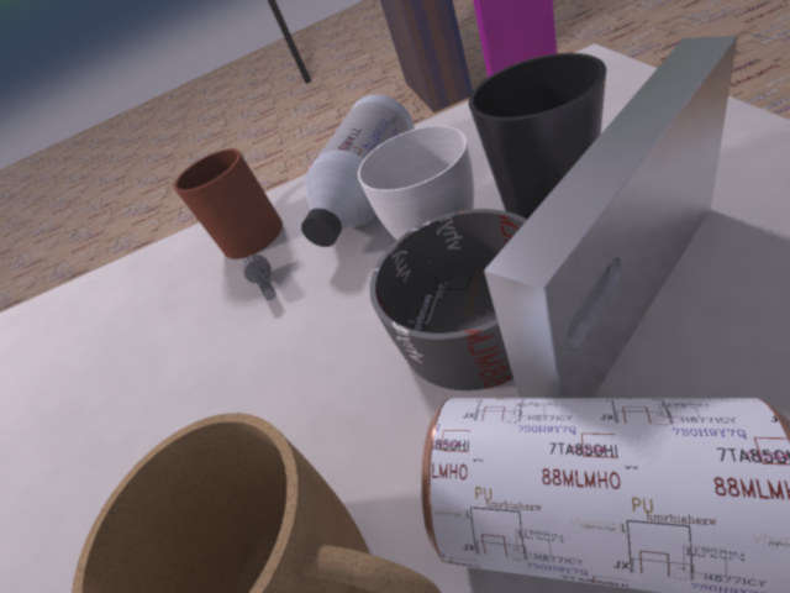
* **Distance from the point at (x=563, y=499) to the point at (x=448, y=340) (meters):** 0.09
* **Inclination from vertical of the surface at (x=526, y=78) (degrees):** 6
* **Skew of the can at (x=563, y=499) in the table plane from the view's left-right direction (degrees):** 12
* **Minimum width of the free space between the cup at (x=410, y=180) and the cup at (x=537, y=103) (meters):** 0.02
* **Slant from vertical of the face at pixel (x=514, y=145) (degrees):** 6
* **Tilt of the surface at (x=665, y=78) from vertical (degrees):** 90
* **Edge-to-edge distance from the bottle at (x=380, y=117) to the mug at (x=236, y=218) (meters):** 0.05
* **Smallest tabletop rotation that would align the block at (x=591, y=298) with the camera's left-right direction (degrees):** 48
